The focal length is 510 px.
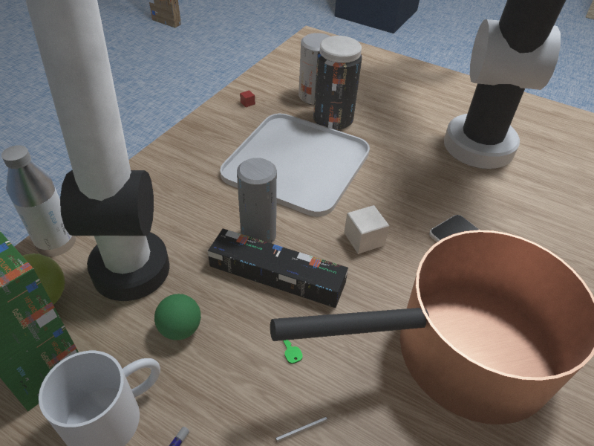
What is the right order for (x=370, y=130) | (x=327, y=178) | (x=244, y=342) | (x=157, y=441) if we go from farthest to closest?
1. (x=370, y=130)
2. (x=327, y=178)
3. (x=244, y=342)
4. (x=157, y=441)

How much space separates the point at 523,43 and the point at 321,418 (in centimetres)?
59.8

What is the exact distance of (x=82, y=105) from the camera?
1.672 feet

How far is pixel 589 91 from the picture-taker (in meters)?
2.330

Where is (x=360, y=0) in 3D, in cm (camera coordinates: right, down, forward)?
(32.8, -114.9, 263.1)

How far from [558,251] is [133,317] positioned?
0.624 meters

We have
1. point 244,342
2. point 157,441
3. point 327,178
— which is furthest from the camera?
point 327,178

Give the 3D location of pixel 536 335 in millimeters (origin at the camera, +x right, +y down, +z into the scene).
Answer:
(312, 146, 663)

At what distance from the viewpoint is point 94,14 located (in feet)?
1.572

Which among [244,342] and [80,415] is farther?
[244,342]

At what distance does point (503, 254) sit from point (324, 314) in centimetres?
24.4

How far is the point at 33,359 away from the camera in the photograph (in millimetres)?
536

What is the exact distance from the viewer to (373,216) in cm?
74.4

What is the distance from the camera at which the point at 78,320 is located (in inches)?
25.94

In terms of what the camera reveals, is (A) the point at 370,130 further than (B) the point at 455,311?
Yes

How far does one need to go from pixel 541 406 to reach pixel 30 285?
0.557 m

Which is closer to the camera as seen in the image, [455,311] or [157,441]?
[157,441]

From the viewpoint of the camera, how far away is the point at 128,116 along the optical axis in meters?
2.071

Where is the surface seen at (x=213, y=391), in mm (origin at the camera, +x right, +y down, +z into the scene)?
(-98, 198, 599)

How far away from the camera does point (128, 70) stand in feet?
7.593

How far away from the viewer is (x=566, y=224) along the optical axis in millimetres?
812

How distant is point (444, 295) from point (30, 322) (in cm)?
50.8

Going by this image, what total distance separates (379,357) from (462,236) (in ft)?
0.602
